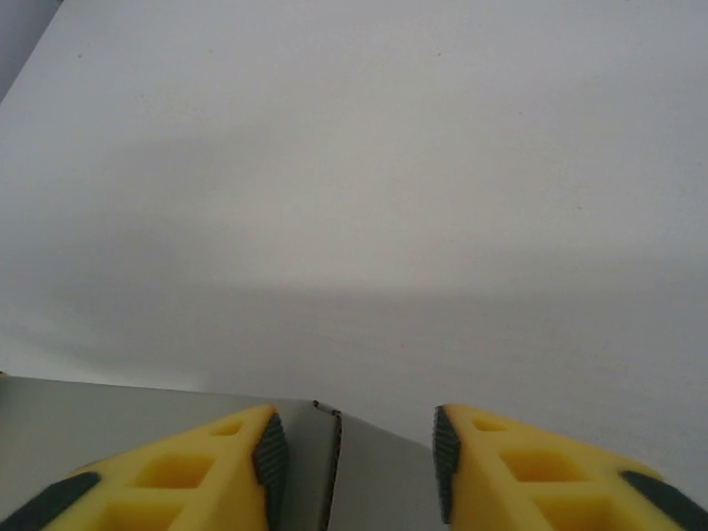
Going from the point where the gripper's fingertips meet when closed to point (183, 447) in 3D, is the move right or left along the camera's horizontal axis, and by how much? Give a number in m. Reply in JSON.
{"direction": "left", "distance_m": 0.030}

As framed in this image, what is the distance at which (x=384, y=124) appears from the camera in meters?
0.256

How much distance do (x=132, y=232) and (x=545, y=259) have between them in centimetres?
28.7

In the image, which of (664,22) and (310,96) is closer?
(664,22)

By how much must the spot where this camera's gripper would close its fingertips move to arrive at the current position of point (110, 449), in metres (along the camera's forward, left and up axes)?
(0.025, 0.069, -0.016)

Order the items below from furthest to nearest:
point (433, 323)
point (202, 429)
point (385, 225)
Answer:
point (385, 225)
point (433, 323)
point (202, 429)

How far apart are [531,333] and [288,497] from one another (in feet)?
0.408

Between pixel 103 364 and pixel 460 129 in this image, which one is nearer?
pixel 460 129

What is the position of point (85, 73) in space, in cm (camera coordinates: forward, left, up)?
(47.7, 30.2, 21.4)

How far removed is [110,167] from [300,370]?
282 millimetres

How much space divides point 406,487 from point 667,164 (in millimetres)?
171

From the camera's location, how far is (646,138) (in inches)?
7.35

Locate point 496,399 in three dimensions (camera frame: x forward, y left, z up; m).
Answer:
(0.173, -0.056, -0.054)

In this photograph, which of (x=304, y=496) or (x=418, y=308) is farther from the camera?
(x=418, y=308)

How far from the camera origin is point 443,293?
20.0 cm

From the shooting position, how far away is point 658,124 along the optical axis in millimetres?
187

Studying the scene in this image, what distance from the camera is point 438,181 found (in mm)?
224

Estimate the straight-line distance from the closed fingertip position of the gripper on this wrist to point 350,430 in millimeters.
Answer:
107

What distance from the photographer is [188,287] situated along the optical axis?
0.900 feet

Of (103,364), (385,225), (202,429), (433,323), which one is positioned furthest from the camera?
(103,364)

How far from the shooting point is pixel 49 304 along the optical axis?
33.5 cm

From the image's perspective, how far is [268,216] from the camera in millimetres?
268

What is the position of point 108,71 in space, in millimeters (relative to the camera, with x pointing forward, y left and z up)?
(454, 263, 205)

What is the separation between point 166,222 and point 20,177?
0.859ft

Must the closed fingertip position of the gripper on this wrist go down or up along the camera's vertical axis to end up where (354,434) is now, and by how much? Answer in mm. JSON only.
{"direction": "down", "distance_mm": 40}

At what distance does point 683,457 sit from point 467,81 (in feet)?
0.655

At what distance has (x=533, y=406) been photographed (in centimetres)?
16.7
